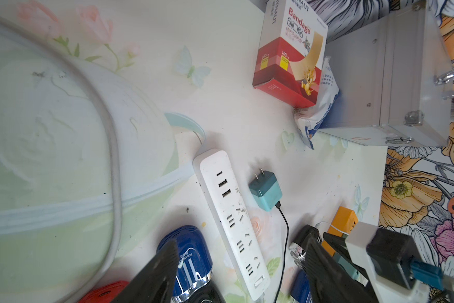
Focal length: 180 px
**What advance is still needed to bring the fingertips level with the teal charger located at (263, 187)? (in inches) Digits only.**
6.0

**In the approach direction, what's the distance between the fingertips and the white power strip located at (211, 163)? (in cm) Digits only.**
12.2

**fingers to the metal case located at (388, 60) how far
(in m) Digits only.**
0.316

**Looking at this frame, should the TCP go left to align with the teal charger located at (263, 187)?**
no

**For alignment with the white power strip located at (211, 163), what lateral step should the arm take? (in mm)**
left: 39

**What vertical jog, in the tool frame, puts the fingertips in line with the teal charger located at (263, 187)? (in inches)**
down: 3.1

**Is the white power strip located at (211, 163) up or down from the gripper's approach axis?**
down

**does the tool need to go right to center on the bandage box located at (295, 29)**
yes

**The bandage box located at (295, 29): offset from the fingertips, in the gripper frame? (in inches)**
right: 3.0, then up: 4.8, then forward: 9.5

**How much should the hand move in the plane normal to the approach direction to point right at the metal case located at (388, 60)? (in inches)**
right: 8.3, then up: 3.3

